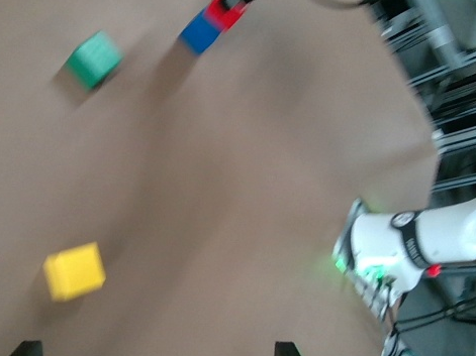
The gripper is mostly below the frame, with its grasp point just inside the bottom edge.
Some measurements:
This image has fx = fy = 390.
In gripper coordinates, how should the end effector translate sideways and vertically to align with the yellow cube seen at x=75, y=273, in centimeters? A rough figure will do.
The in-plane displacement from the gripper axis to the yellow cube seen at x=75, y=273 amounts to 12 centimeters left and 5 centimeters down.

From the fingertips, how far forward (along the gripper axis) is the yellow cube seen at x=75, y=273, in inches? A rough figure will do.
Around 12 inches forward.

